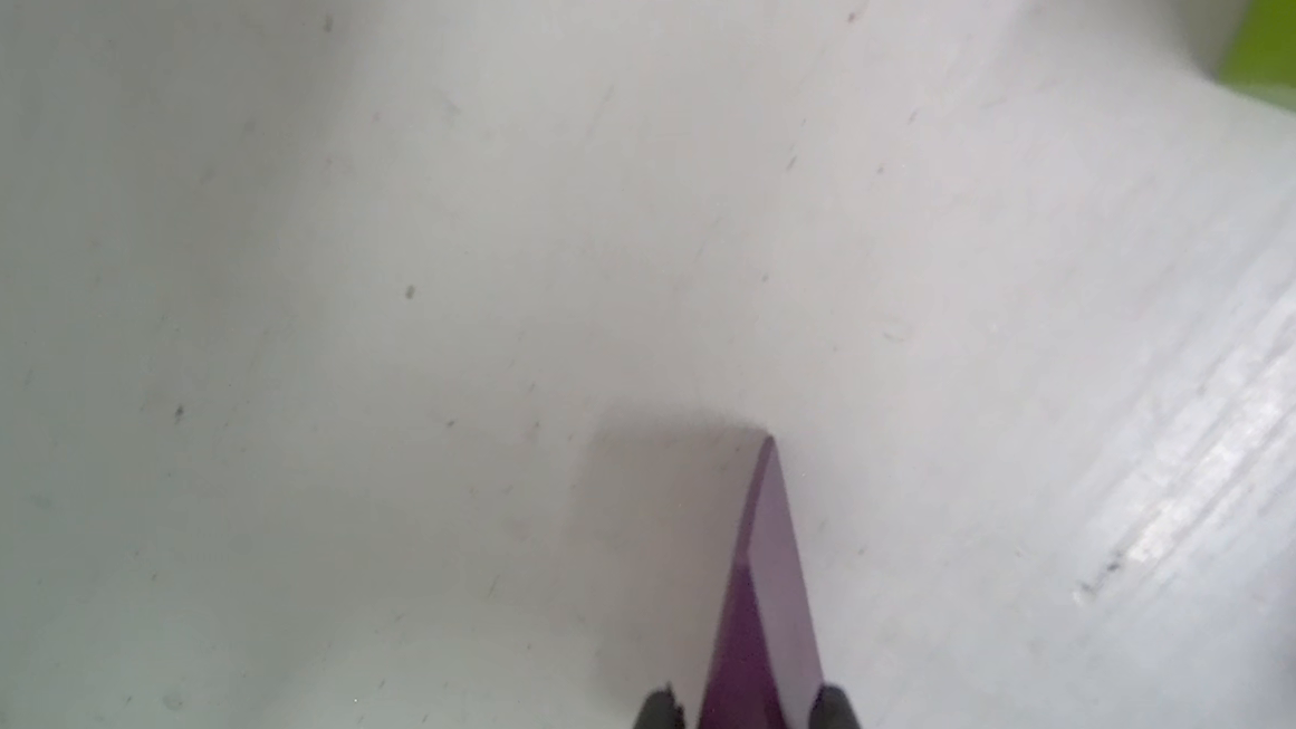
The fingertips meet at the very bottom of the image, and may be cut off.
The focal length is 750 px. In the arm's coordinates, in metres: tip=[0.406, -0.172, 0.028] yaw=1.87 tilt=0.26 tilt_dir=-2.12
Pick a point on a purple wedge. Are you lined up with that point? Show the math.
Purple wedge: at (766, 664)
Going straight down, the gripper lands at: (751, 725)
Gap right in the picture ≈ 0.003 m
Gap up in the picture ≈ 0.015 m
Picture right, in the arm's axes = (cos(yaw), sin(yaw)) = (cos(1.87), sin(1.87)) = (-0.295, 0.956)
Picture up, in the arm's axes = (-sin(yaw), cos(yaw)) = (-0.956, -0.295)
Move = gap right × picture right + gap up × picture up = 0.003 × (-0.295, 0.956) + 0.015 × (-0.956, -0.295) = (-0.015, -0.002) m
Goal = tip + move = (0.406, -0.172) + (-0.015, -0.002) = (0.391, -0.174) m
Length of the move = √((-0.015)² + (-0.002)²) = 0.015 m
Lined up (within 0.02 m)? 0.015 < 0.02, so yes
